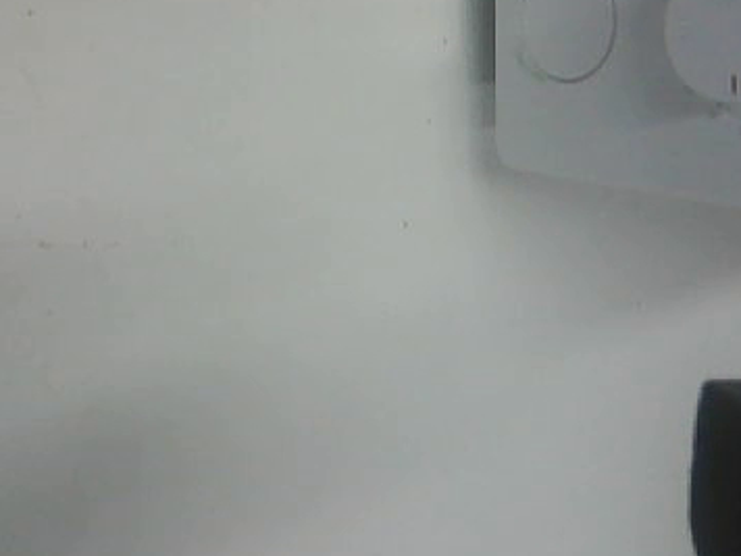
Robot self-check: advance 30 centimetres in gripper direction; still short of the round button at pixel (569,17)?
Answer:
no
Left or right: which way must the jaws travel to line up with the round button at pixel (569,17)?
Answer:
right
